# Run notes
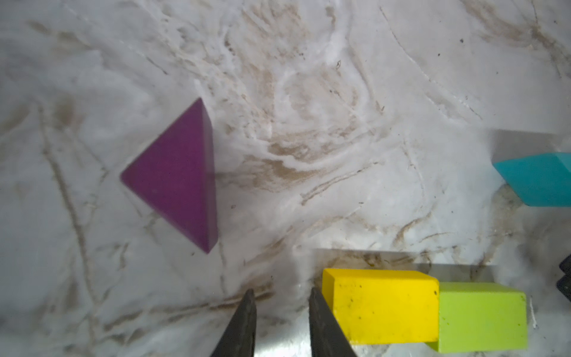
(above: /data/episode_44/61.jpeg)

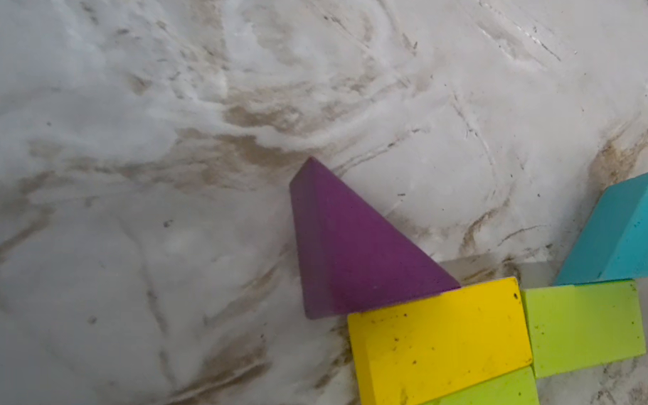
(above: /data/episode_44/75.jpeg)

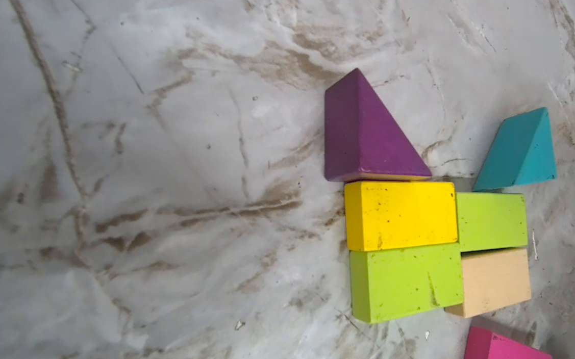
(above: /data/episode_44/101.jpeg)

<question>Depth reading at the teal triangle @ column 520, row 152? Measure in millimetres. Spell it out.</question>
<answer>one hundred eighty-six millimetres</answer>
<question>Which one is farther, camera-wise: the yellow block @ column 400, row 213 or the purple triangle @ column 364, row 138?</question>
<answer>the yellow block</answer>
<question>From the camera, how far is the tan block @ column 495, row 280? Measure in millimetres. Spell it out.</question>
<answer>one hundred seventy-nine millimetres</answer>
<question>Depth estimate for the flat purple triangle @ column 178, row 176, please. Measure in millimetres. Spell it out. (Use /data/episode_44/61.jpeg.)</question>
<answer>seventy-five millimetres</answer>
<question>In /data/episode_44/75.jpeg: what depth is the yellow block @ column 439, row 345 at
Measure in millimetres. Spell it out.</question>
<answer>one hundred forty-eight millimetres</answer>
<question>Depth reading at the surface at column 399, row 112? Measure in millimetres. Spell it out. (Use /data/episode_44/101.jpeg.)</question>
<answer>one hundred eighty-four millimetres</answer>
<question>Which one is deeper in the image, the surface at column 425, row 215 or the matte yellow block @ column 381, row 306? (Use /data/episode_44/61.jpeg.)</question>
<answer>the surface at column 425, row 215</answer>
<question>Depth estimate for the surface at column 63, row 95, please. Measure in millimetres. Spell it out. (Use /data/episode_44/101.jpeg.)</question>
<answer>one hundred twenty-seven millimetres</answer>
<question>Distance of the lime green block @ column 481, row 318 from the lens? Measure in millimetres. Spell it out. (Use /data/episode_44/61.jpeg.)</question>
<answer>one hundred ten millimetres</answer>
